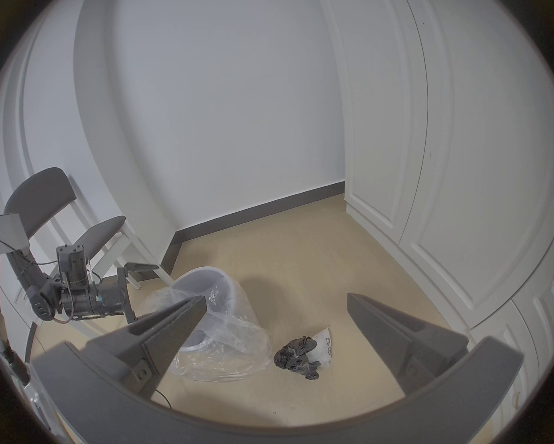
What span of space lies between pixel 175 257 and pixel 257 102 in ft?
3.217

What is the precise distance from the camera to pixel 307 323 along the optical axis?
1.452 feet

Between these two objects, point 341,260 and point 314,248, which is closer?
point 341,260

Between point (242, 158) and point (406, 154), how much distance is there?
723 millimetres

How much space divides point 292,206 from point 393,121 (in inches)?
28.90

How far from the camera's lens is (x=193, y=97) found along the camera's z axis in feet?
1.767

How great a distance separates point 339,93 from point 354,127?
351 mm

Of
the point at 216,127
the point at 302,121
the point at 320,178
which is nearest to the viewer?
the point at 216,127

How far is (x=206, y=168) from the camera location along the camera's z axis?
74.9cm

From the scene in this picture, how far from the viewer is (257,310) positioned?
20.18 inches

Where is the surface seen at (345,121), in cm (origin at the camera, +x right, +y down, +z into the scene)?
(30.4, -43.9, 56.2)

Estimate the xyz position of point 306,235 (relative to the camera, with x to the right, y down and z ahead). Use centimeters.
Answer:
(15.5, 6.8, 78.7)

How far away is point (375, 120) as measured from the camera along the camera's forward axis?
0.413m

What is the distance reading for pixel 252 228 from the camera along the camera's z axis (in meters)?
0.928

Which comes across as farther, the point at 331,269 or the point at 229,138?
the point at 229,138

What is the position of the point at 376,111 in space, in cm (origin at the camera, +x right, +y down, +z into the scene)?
(33.7, -37.3, 39.1)

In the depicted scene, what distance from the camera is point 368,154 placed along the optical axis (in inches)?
20.48

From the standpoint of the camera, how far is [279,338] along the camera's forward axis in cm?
42.0

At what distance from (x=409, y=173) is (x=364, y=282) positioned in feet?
1.337

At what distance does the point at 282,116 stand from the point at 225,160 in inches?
14.76

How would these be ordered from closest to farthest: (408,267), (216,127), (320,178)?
(408,267), (216,127), (320,178)

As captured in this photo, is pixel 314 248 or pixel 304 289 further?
pixel 314 248

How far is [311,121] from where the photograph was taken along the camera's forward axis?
735 mm
